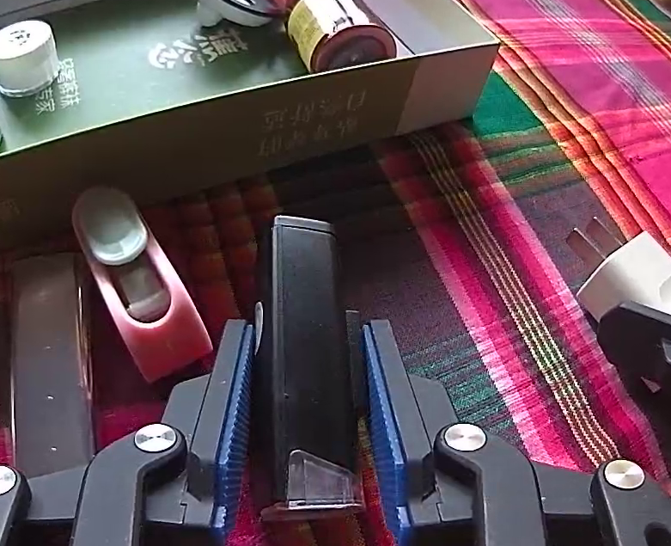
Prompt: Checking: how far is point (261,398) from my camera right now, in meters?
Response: Depth: 0.10 m.

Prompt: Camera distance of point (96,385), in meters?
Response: I'd say 0.12 m.

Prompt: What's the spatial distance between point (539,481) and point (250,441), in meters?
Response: Best guess: 0.06 m.

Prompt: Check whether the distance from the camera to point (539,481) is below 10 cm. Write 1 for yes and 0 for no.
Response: 1

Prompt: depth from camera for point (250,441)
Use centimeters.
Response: That's 10 cm.

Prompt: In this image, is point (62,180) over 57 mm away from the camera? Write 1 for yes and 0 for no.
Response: 1

